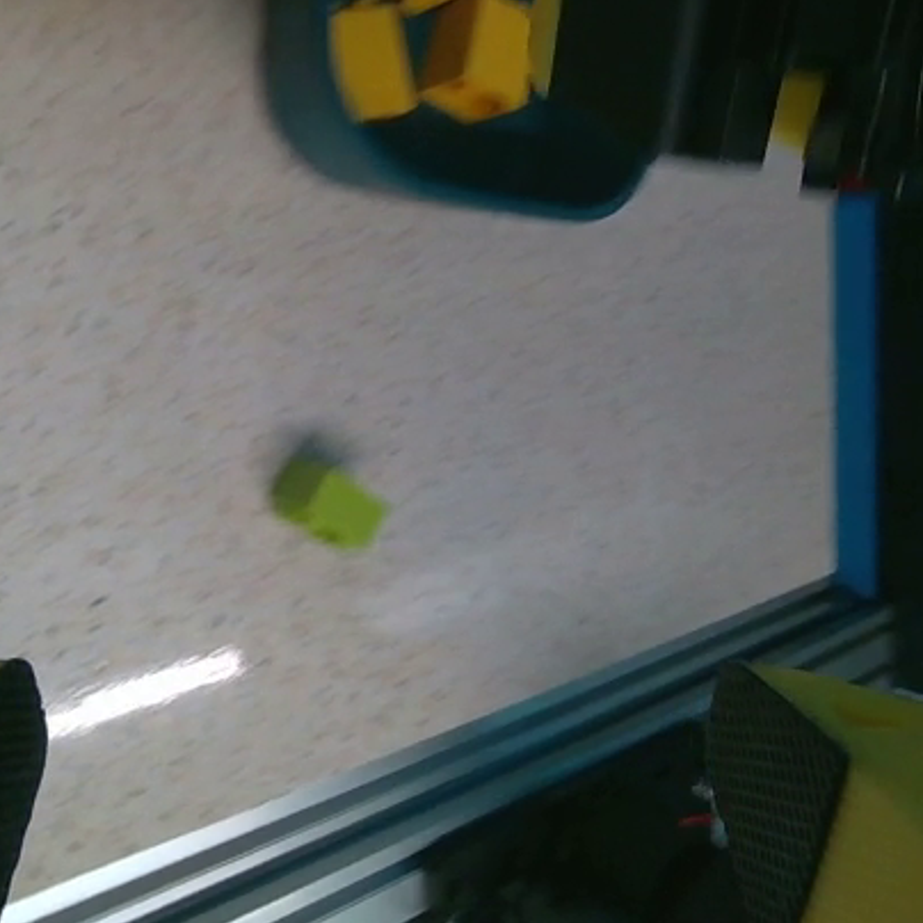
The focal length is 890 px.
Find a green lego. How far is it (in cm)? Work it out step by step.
Position in the image: (314, 492)
Edge pixels: (277, 478), (379, 529)
Size in the image = √((379 − 277)² + (529 − 478)²) = 114 px
True size ≈ 4.5 cm
Distance from the camera = focal length × true size ÷ size in the image = 890 × 4.5 ÷ 114 = 35.1 cm
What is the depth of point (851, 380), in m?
0.59
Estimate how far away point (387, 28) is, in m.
0.33
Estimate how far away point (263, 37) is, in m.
0.34
